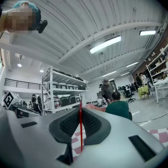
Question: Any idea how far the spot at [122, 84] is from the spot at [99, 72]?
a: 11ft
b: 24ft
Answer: a

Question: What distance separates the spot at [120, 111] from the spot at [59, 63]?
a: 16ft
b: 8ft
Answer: b

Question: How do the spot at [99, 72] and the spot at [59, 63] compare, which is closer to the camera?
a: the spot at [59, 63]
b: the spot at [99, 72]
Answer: a

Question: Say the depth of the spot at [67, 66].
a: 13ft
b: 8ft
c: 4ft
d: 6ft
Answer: b

